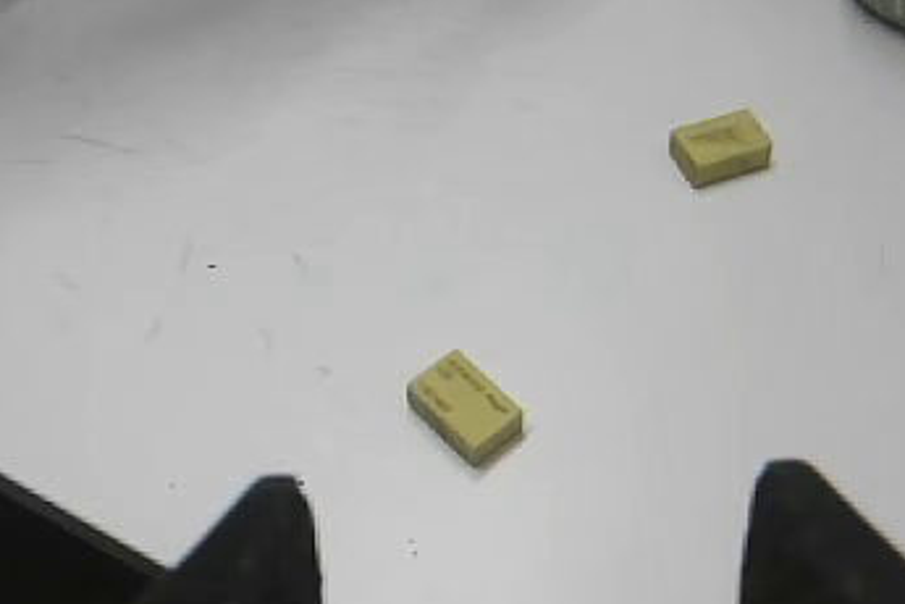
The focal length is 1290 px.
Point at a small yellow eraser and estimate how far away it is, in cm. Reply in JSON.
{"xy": [470, 413], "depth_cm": 38.3}
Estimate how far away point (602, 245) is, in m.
0.440
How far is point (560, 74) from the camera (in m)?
0.495
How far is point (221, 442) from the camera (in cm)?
38.9
